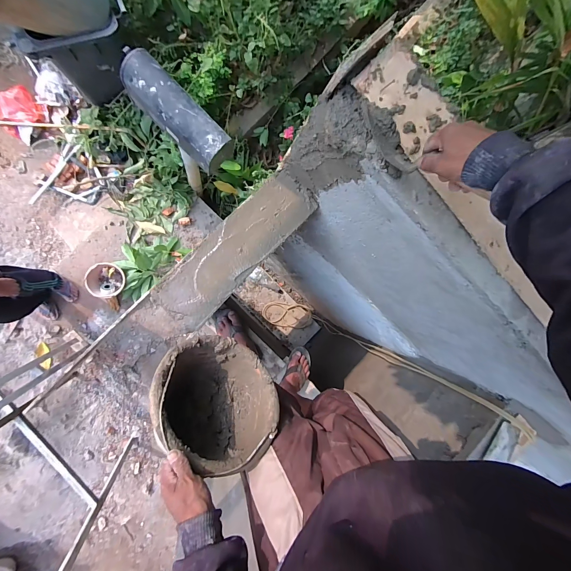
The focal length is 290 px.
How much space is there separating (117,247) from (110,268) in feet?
0.835

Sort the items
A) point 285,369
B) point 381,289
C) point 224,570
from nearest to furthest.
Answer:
point 224,570
point 381,289
point 285,369

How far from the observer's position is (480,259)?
1.783 ft

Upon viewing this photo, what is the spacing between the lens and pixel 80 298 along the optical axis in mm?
2229

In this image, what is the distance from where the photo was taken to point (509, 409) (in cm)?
98.6

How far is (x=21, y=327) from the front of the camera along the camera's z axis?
2.135m

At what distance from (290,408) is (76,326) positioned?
7.532 ft

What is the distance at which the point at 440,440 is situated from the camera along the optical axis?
1.078m

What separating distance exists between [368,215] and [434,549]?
0.565 meters

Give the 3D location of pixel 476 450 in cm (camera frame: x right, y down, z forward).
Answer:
(64.8, 55.9, 96.8)

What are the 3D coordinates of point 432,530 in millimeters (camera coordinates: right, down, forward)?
(105, 175, 204)

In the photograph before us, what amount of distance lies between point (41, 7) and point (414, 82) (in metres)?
1.786

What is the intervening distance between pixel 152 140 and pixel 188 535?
240.3cm

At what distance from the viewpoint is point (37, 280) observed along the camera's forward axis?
6.291 ft

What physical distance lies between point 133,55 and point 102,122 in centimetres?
106.7

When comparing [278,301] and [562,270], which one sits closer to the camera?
[562,270]

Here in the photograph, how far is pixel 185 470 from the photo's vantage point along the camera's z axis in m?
0.409

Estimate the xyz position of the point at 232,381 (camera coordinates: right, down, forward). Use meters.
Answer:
(-0.122, 0.221, 0.657)

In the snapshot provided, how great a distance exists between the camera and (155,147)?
214.0cm

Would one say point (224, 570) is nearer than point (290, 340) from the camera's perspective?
Yes

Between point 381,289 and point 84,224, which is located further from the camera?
point 84,224

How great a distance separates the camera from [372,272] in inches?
36.36

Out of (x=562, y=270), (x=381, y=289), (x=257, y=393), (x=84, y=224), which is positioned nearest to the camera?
(x=562, y=270)
